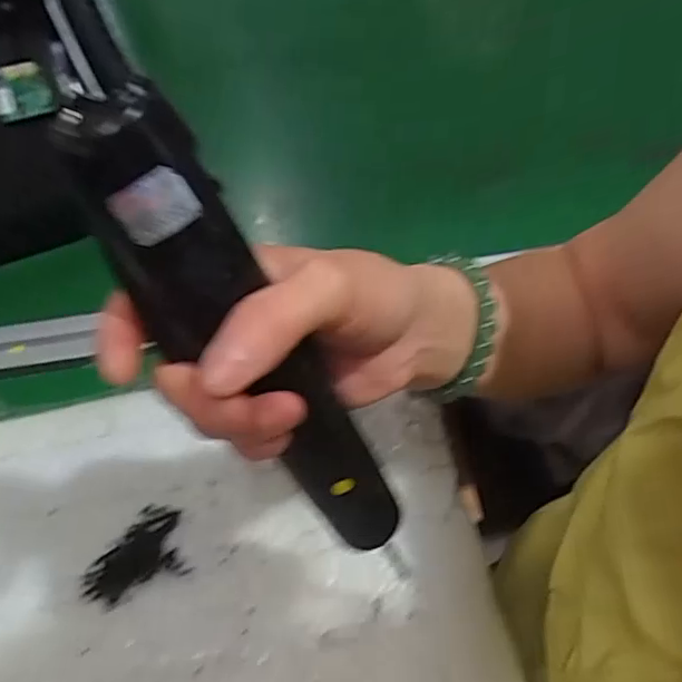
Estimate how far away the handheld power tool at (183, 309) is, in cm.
22.7
